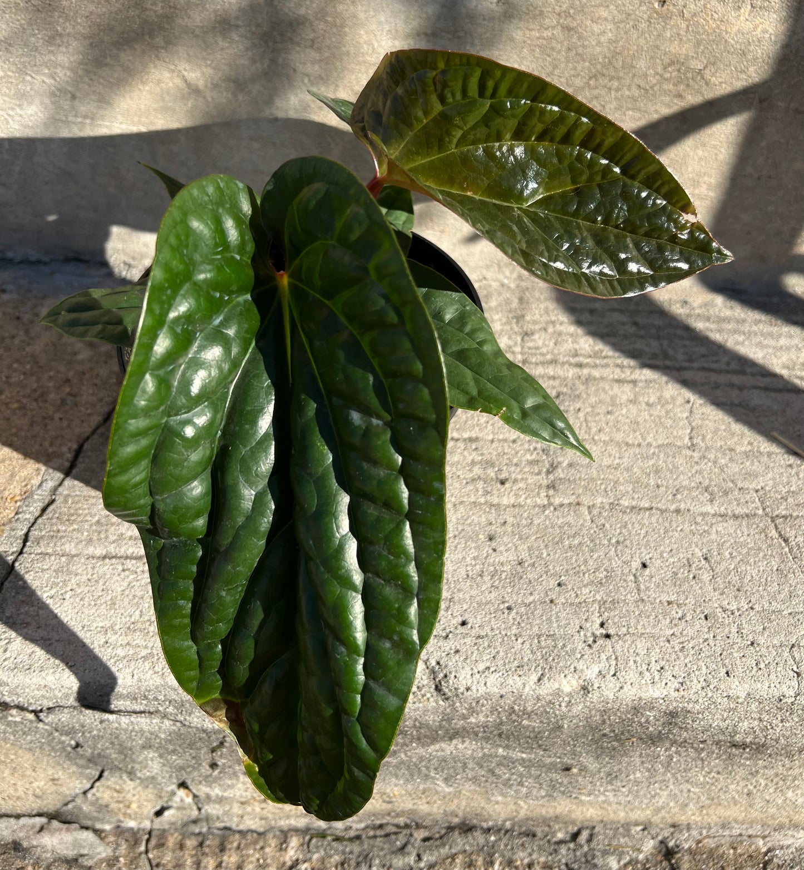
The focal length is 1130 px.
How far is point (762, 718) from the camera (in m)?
0.43
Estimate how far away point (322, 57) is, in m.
0.52
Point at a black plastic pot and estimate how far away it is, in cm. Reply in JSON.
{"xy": [418, 256], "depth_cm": 49.5}
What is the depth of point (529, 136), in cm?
38.3
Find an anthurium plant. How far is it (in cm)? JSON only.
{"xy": [351, 395], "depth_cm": 32.8}
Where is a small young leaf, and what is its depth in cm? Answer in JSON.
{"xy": [488, 366], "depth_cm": 39.7}
